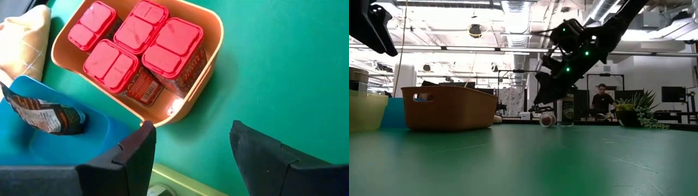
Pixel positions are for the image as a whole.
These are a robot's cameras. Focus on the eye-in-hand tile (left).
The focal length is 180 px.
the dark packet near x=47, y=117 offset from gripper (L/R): left 7 inches
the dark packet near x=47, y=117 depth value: 9 inches
